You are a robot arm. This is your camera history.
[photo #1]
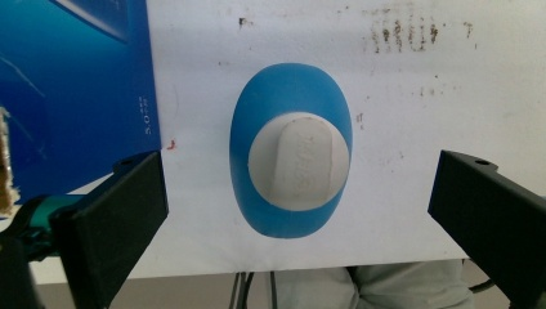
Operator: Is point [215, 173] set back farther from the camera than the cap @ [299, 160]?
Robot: Yes
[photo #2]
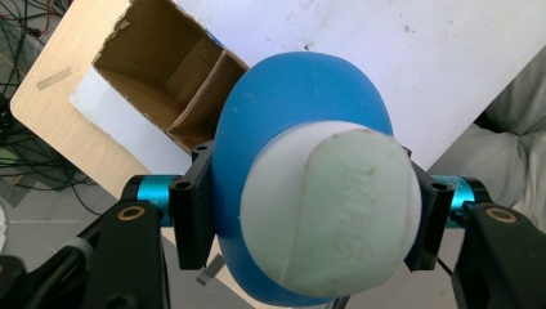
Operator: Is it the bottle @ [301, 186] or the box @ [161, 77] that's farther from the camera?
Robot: The box
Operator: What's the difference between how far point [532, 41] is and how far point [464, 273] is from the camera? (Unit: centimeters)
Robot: 31.6 centimeters
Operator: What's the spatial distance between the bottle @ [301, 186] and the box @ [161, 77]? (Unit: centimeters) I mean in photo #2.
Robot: 39.7 centimeters
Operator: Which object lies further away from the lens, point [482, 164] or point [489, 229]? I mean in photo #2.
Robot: Point [482, 164]
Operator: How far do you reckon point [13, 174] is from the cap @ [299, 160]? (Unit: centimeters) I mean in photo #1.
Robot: 12.1 centimeters
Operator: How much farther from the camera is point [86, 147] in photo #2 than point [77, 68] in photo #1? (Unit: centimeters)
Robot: 31.2 centimeters
